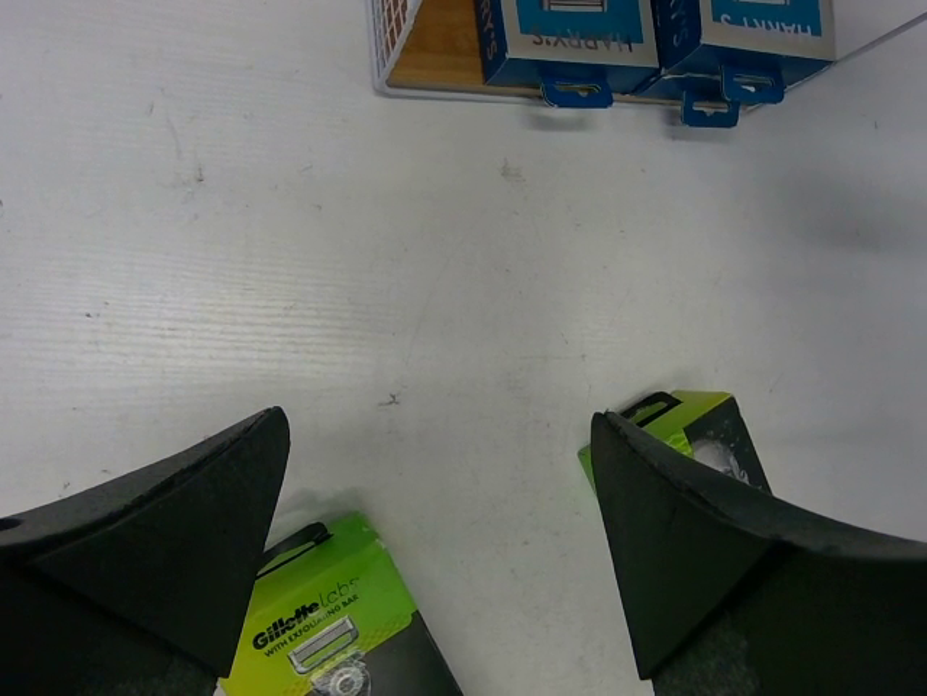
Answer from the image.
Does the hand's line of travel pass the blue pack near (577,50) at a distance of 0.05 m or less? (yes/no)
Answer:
No
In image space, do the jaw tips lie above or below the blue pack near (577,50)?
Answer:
Below
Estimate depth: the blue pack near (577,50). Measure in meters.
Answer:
Around 0.344 m
